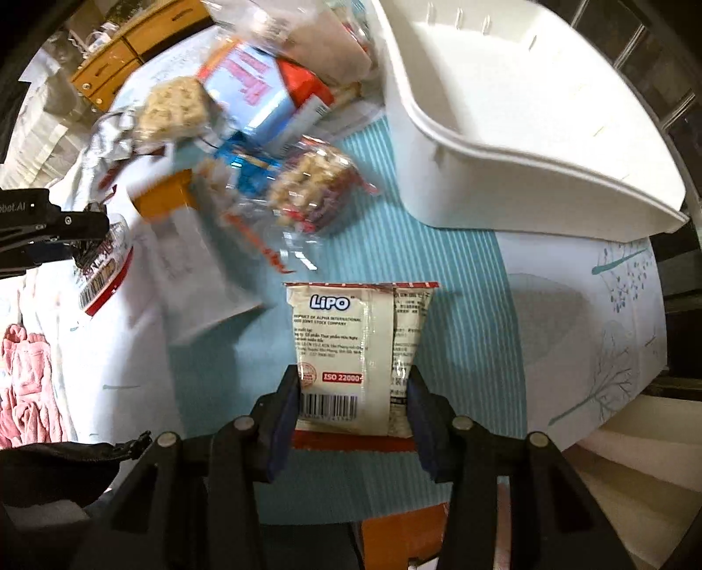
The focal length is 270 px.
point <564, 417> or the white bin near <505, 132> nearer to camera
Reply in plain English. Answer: Going with point <564, 417>.
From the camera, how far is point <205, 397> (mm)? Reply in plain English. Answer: Depth: 140 millimeters.
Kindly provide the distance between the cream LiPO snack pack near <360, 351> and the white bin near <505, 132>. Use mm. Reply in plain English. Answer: Best guess: 188 millimeters.
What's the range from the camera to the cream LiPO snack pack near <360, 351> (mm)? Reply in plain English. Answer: It's about 111 millimeters away.
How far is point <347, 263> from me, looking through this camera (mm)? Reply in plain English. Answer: The camera is 143 millimeters from point <347, 263>.
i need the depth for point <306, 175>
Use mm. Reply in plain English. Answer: Point <306, 175> sits about 147 millimeters away.
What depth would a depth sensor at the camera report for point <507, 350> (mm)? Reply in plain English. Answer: It's about 132 millimeters away.
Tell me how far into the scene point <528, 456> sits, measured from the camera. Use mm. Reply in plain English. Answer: 59 millimeters, roughly.
